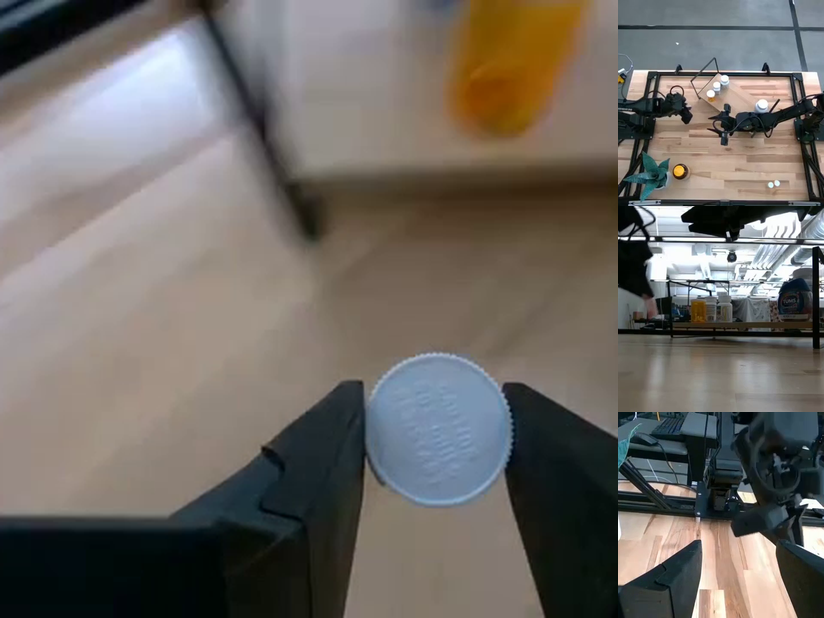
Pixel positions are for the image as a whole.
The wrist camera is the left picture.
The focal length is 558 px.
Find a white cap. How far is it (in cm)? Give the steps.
Position in the image: (437, 428)
Edges: (439, 353), (439, 507)
Span in pixels = 507 − 353 = 154 px
Physical span ≈ 2.6 cm
Depth = focal length × physical span ÷ span in pixels = 558 × 2.6 ÷ 154 = 9.4 cm
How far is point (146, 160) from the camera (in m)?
0.248
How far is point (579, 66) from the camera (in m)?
0.232
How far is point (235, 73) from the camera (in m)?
0.269
